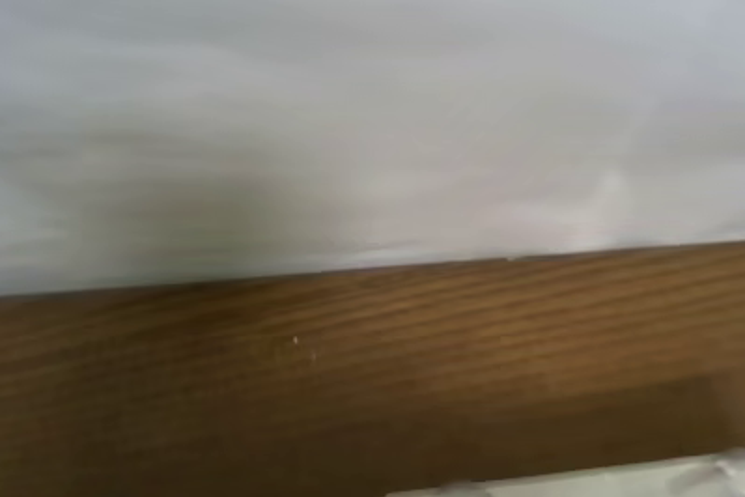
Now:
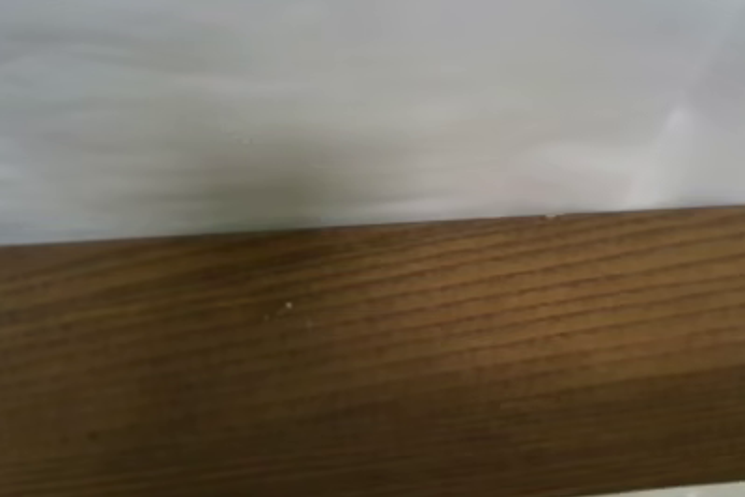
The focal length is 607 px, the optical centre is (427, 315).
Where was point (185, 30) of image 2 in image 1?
[219, 128]
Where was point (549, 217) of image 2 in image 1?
[510, 261]
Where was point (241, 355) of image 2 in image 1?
[258, 384]
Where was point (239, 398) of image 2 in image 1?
[258, 420]
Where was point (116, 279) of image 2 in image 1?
[147, 321]
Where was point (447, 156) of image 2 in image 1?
[425, 215]
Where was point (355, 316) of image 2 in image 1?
[351, 348]
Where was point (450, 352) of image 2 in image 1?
[431, 376]
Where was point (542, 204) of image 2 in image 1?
[504, 250]
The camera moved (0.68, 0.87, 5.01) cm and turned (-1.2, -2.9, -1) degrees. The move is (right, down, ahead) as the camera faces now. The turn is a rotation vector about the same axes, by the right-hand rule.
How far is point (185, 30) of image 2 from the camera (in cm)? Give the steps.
Same point in image 1: (219, 128)
Lens distortion: small
Without the rotation = (219, 128) rotated by (1.2, 2.9, 1) degrees = (255, 114)
Shift in y = 114 - 30 = 84 px
Pixels from centre = 114 - 315 = -201 px
Depth = (focal length × move down - pixels from centre × move ahead) / shift = (607 × 0.87 - (-201) × 5.01) / 84 = (528.09 - (-1007.01)) / 84 = 1535.1 / 84 = 18.3 cm
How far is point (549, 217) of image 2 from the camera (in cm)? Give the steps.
Same point in image 1: (510, 261)
Lens distortion: small
Without the rotation = (510, 261) rotated by (1.2, 2.9, 1) degrees = (543, 249)
Shift in y = 249 - 217 = 32 px
Pixels from centre = 249 - 315 = -66 px
Depth = (focal length × move down - pixels from centre × move ahead) / shift = (607 × 0.87 - (-66) × 5.01) / 32 = (528.09 - (-330.66)) / 32 = 858.75 / 32 = 26.8 cm
